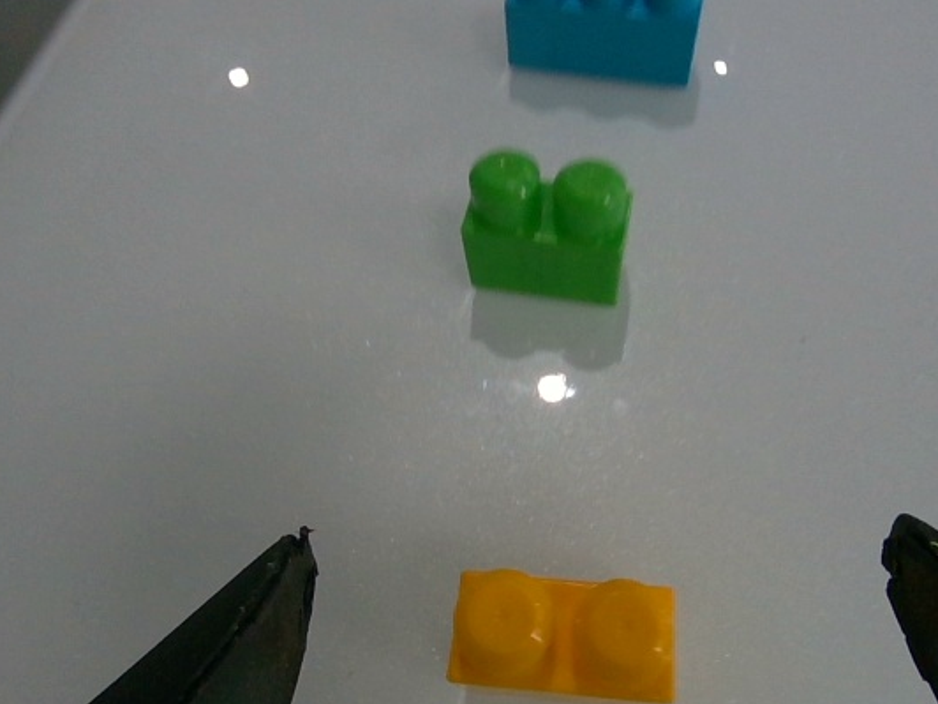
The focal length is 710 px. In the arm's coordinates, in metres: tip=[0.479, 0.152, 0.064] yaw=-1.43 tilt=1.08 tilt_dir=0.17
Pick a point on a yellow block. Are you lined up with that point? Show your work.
Yellow block: at (565, 639)
Spot straight below the gripper: (555, 656)
Gap right in the image: about 0.003 m
Gap up in the image: about 0.005 m
Image right, in the arm's axes = (cos(yaw), sin(yaw)) = (cos(-1.43), sin(-1.43)) = (0.140, -0.990)
Image up, in the arm's axes = (-sin(yaw), cos(yaw)) = (0.990, 0.140)
Move = gap right * image right + gap up * image up = 0.003 * (0.140, -0.990) + 0.005 * (0.990, 0.140) = (0.005, -0.002) m
New position = tip + move = (0.479, 0.152) + (0.005, -0.002) = (0.484, 0.150) m
Distance to move = sqrt(0.005^2 + (-0.002)^2) = 0.005 m
Lined up (within 0.02 m)? 0.005 < 0.02, so yes
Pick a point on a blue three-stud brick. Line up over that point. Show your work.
Blue three-stud brick: at (605, 14)
Spot straight below the gripper: (555, 656)
Gap right in the image: about 0.028 m
Gap up in the image: about 0.292 m
Image right, in the arm's axes = (cos(yaw), sin(yaw)) = (cos(-1.43), sin(-1.43)) = (0.140, -0.990)
Image up, in the arm's axes = (-sin(yaw), cos(yaw)) = (0.990, 0.140)
Move = gap right * image right + gap up * image up = 0.028 * (0.140, -0.990) + 0.292 * (0.990, 0.140) = (0.293, 0.013) m
New position = tip + move = (0.479, 0.152) + (0.293, 0.013) = (0.772, 0.165) m
Distance to move = sqrt(0.293^2 + 0.013^2) = 0.293 m
Lined up before the move (within 0.02 m)? 0.293 >= 0.02, so no
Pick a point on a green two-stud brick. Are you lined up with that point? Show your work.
Green two-stud brick: at (547, 230)
Spot straight below the gripper: (555, 656)
Gap right in the image: about -0.001 m
Gap up in the image: about 0.156 m
Image right, in the arm's axes = (cos(yaw), sin(yaw)) = (cos(-1.43), sin(-1.43)) = (0.140, -0.990)
Image up, in the arm's axes = (-sin(yaw), cos(yaw)) = (0.990, 0.140)
Move = gap right * image right + gap up * image up = -0.001 * (0.140, -0.990) + 0.156 * (0.990, 0.140) = (0.154, 0.023) m
New position = tip + move = (0.479, 0.152) + (0.154, 0.023) = (0.633, 0.175) m
Distance to move = sqrt(0.154^2 + 0.023^2) = 0.156 m
Lined up (within 0.02 m)? 0.156 >= 0.02, so no
